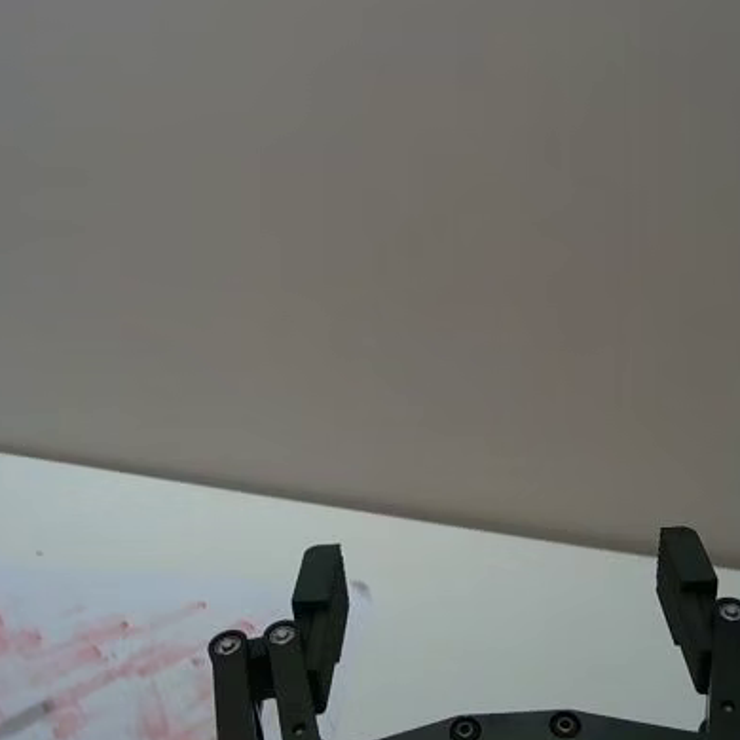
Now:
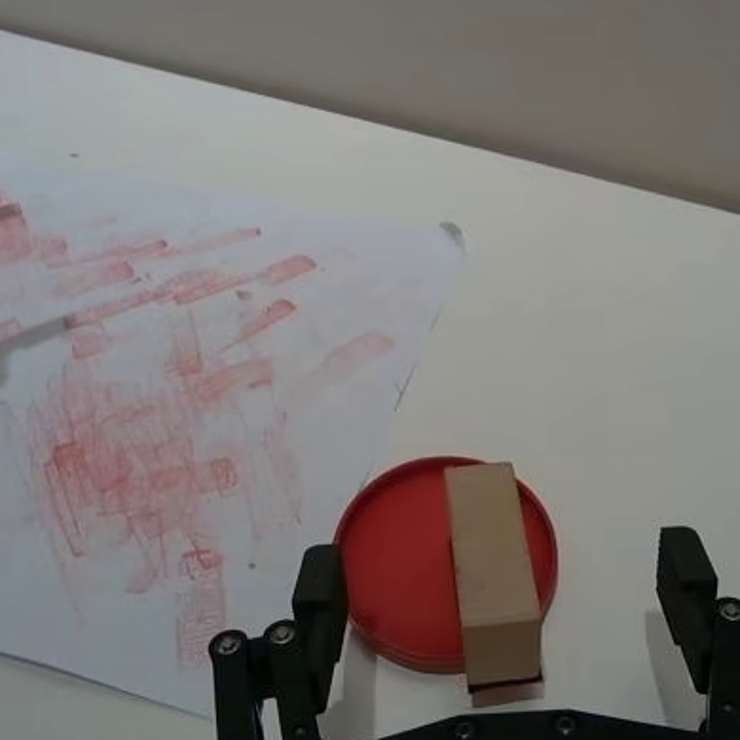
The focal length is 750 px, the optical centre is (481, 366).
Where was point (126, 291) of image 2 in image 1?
[96, 671]
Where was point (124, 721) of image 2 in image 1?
out of view
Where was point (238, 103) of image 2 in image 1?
[177, 496]
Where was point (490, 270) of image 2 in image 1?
[393, 615]
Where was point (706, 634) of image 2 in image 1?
on the gripper
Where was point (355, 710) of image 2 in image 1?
out of view
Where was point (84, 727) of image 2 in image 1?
out of view
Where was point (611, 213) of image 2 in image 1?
[480, 557]
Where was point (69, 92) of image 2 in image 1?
[31, 499]
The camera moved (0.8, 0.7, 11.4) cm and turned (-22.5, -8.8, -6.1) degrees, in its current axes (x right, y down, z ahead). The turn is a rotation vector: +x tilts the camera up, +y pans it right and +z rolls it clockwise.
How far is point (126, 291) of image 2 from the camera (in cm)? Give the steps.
Same point in image 1: (96, 671)
Lens distortion: small
Without the rotation = (96, 671) rotated by (22.5, 8.8, 6.1) degrees = (240, 322)
Parallax in x = 240 − 126 = 114 px
Pixels from centre = 240 − 481 = -241 px
Depth = (focal length × move right − pixels from centre × move ahead) / parallax = (750 × 0.8 − (-241) × 11.4) / 114 = (600 − (-2747.4)) / 114 = 3347.4 / 114 = 29.4 cm
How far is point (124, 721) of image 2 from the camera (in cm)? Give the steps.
Same point in image 1: out of view, so can't triangulate
Depth by eye ≈ 19.0 cm
